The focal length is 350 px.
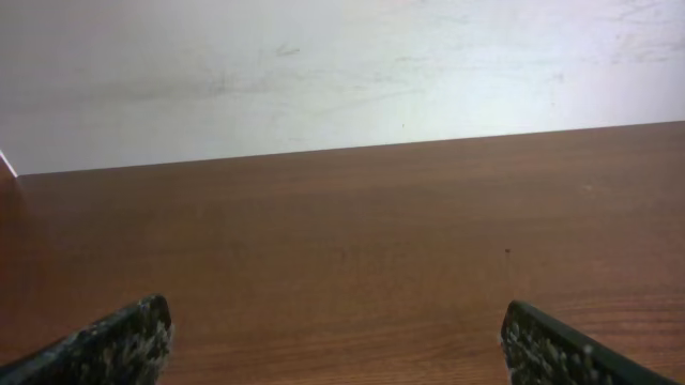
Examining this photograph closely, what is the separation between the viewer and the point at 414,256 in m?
0.367

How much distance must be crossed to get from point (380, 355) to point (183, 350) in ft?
0.531

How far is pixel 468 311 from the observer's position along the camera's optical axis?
299 mm

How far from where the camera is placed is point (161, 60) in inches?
21.41

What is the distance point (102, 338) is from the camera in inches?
2.66

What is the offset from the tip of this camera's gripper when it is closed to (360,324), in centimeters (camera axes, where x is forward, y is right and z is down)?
(20.0, 1.5, 7.8)

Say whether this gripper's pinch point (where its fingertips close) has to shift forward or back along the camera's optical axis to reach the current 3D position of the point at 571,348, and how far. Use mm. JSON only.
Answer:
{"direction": "back", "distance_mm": 25}

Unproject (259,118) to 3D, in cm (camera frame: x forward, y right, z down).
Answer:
(59.7, -14.4, -12.9)

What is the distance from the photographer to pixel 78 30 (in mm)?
517

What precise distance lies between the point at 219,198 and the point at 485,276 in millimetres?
365

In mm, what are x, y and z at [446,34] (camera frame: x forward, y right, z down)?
(545, 163, -250)

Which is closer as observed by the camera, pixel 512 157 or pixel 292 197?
pixel 292 197

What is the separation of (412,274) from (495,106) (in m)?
0.401

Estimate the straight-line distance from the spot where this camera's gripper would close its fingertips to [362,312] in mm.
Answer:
224

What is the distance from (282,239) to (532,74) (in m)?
0.497

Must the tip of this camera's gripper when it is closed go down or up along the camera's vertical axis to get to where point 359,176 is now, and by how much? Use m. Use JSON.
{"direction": "up", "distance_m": 0.058}

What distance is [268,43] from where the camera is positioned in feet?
1.769

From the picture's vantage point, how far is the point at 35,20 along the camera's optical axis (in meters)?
0.508

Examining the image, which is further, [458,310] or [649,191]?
[649,191]

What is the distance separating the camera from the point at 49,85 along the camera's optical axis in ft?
1.813

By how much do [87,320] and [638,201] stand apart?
2.040 feet

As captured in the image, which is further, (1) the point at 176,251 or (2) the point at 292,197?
(2) the point at 292,197

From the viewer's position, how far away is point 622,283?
31.3 centimetres

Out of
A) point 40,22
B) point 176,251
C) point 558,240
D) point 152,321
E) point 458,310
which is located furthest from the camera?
point 40,22

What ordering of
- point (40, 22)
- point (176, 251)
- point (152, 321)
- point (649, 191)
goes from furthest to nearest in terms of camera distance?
point (40, 22)
point (649, 191)
point (176, 251)
point (152, 321)

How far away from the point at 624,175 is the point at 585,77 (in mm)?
207

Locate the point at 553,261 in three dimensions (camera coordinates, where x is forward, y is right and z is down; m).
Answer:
(0.345, 0.210, 0.068)
